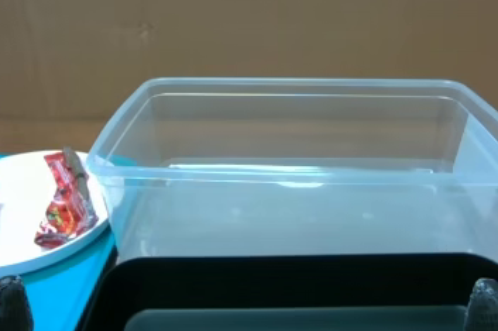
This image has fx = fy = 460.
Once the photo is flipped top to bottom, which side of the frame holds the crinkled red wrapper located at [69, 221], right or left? left
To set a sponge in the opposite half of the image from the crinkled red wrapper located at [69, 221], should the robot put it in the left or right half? right
